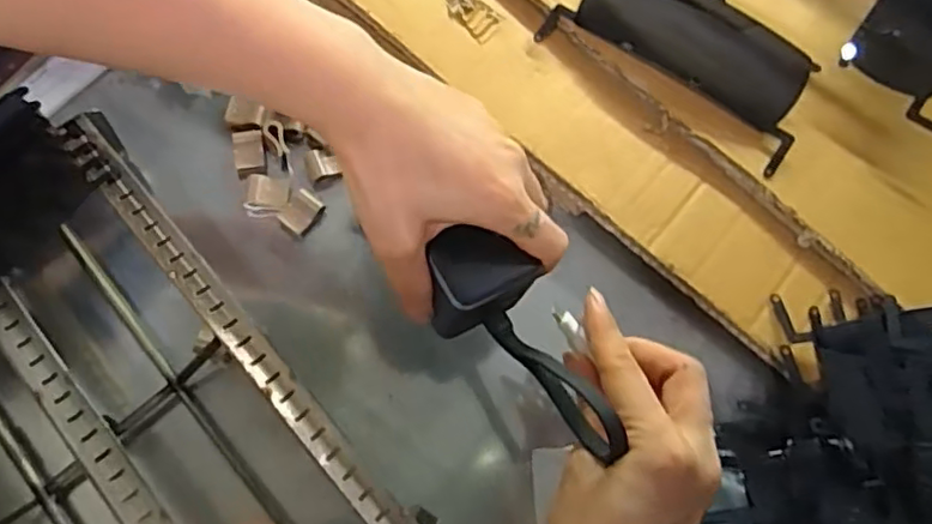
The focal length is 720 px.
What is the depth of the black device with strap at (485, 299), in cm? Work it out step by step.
Edge pixels: (430, 274), (624, 429)
True size ≈ 12.2 cm
Size in the image = sqrt((624 - 430)^2 + (429 - 274)^2) = 248 px
Depth = focal length * true size / size in the image = 720 * 12.2 / 248 = 35.4 cm
